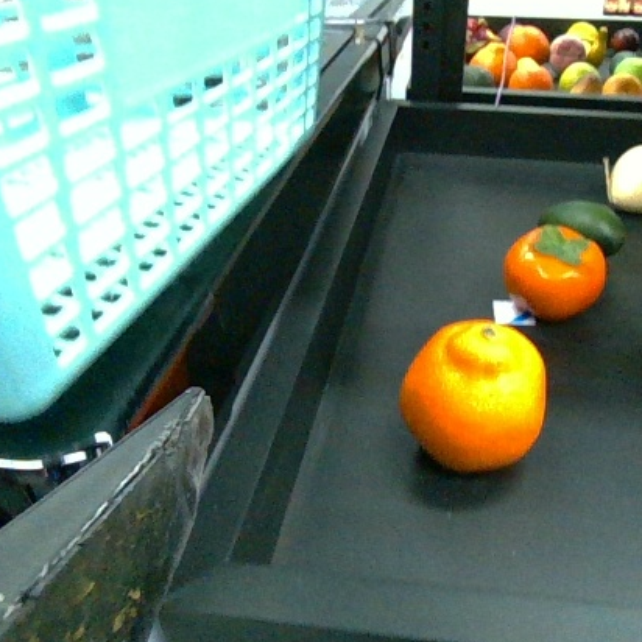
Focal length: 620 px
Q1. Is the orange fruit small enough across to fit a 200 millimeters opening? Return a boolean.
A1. True

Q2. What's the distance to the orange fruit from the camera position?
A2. 387 millimeters

